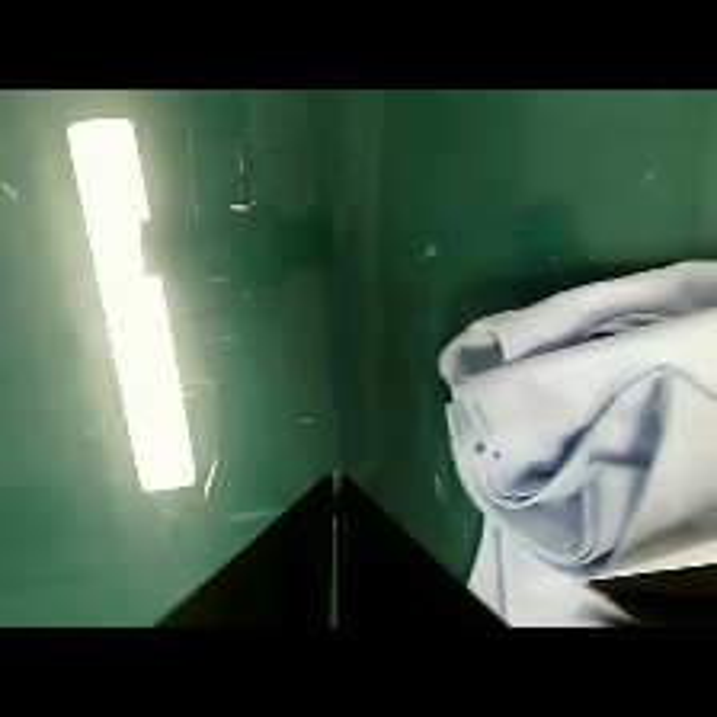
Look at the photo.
**Question:** The point at <699, 417> is how far from the camera? (Unit: mm)
**Answer:** 328

**Question:** Range to the point at <347, 168>? (Unit: mm)
**Answer:** 314

**Question:** How far back from the lens is the point at <155, 542>? (Unit: mm)
**Answer:** 357

